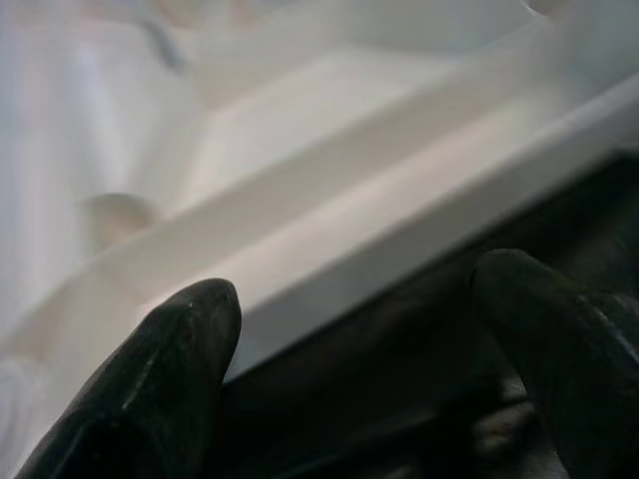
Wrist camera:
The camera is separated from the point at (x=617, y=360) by 5.7cm.
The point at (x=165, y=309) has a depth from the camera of 7.6cm.
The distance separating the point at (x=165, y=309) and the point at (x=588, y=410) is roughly 7.2cm.
